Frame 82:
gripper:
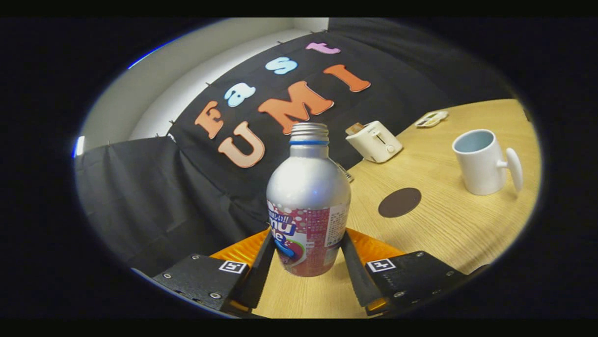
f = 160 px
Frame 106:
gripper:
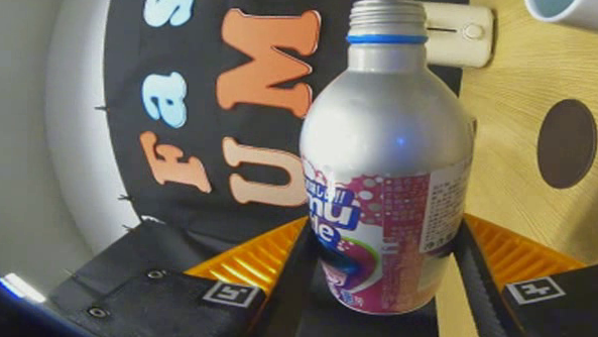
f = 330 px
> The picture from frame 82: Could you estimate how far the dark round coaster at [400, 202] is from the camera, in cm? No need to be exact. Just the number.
30
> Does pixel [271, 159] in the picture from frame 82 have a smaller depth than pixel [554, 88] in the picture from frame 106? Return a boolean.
false
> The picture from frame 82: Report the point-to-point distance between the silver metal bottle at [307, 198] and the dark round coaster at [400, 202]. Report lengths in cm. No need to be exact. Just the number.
30
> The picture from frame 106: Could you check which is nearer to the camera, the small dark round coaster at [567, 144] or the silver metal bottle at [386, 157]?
silver metal bottle
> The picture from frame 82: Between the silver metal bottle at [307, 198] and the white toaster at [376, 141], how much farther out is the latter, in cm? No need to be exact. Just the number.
43
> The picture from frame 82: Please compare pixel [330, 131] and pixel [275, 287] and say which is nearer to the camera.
pixel [275, 287]
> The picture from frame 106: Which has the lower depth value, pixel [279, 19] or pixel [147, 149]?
pixel [279, 19]
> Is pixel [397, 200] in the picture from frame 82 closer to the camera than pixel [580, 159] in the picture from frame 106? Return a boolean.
false
